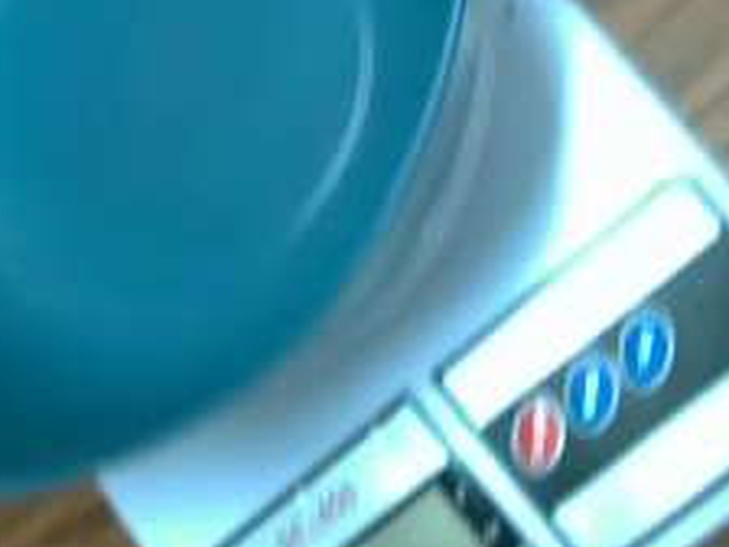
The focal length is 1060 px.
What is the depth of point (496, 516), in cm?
22.5
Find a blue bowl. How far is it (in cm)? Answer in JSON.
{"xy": [11, 17], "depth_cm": 23.5}
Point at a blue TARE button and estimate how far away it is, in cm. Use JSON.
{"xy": [649, 330], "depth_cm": 21.7}
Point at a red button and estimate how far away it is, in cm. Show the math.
Pixel: (541, 415)
Edge pixels: (538, 395), (538, 476)
Size in the image = 476 - 395 = 81 px
Physical size ≈ 1.7 cm
Depth = focal length · physical size / size in the image = 1060 · 1.7 / 81 = 22.2 cm
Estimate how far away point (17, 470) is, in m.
0.164
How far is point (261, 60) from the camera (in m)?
0.220
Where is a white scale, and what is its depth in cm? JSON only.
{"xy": [584, 366], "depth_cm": 22.0}
